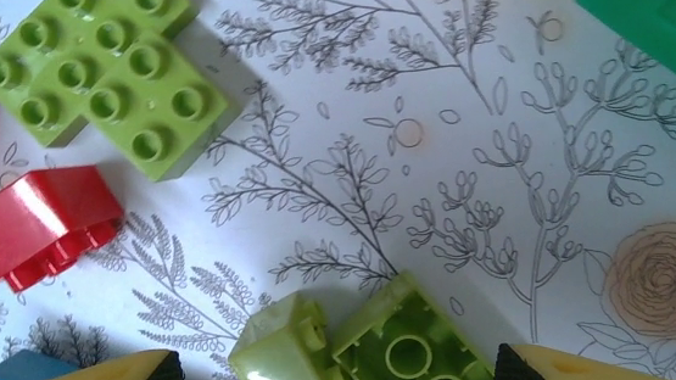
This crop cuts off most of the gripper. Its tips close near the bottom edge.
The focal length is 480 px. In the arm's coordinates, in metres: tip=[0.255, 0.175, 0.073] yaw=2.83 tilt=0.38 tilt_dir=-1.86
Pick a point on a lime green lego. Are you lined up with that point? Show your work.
Lime green lego: pixel (398, 347)
Going straight down, the gripper lands at: (339, 285)
Gap right in the image ≈ 0.018 m
Gap up in the image ≈ -0.015 m
Image right, in the arm's axes = (cos(yaw), sin(yaw)) = (cos(2.83), sin(2.83)) = (-0.952, 0.307)
Image up, in the arm's axes = (-sin(yaw), cos(yaw)) = (-0.307, -0.952)
Move = gap right × image right + gap up × image up = 0.018 × (-0.952, 0.307) + (-0.015) × (-0.307, -0.952) = (-0.013, 0.020) m
Target = tip + move = (0.255, 0.175) + (-0.013, 0.020) = (0.242, 0.195) m
Distance to move = √((-0.013)² + 0.020²) = 0.024 m
Lined up (within 0.02 m)? 0.024 ≥ 0.02, so no
